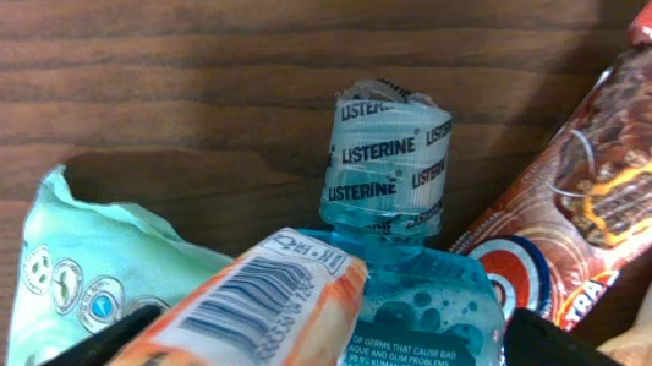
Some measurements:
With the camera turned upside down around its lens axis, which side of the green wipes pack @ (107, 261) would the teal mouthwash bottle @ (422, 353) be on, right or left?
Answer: left
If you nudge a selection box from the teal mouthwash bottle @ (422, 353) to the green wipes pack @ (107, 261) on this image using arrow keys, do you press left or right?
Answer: left
